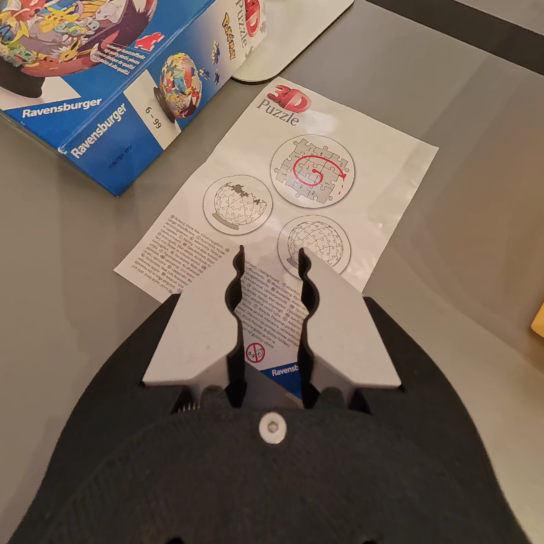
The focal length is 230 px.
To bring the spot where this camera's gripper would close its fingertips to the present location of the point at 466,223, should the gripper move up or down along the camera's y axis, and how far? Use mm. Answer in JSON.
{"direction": "up", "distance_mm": 20}

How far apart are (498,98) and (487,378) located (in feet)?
0.730

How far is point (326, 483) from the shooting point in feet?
0.138

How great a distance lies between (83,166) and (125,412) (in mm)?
150

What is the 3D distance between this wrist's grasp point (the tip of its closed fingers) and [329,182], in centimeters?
7.1

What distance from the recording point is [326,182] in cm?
17.3

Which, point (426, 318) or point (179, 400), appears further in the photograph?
point (426, 318)

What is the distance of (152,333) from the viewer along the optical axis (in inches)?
3.00

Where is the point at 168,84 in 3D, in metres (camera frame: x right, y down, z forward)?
(-0.069, -0.126, 0.153)

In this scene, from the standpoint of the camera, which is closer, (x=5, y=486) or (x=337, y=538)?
(x=337, y=538)

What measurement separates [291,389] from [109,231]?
166mm

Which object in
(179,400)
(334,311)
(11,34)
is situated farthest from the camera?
(11,34)

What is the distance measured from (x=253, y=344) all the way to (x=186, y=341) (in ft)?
0.249

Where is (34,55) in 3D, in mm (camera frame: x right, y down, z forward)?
(-147, -134, 142)

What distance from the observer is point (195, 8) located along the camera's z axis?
0.146 meters

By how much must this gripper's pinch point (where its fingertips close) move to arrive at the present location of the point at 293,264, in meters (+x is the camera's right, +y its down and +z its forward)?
(0.014, 0.010, 0.004)

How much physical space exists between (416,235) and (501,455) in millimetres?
135

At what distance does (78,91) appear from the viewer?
0.134m

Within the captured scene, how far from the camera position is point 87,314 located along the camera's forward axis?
0.150 m

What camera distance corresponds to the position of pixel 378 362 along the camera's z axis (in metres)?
0.068

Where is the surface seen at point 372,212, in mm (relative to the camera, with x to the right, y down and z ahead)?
(73, -44, 166)

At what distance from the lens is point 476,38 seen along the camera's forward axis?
0.208 meters

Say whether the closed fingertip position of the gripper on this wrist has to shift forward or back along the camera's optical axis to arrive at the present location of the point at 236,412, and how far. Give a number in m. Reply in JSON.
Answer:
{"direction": "back", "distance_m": 0.101}

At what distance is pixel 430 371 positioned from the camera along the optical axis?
0.216 ft

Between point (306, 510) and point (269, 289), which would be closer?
point (306, 510)

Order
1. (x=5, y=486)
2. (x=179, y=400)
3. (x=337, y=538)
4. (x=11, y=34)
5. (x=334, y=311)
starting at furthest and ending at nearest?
(x=11, y=34) > (x=5, y=486) > (x=334, y=311) > (x=179, y=400) > (x=337, y=538)
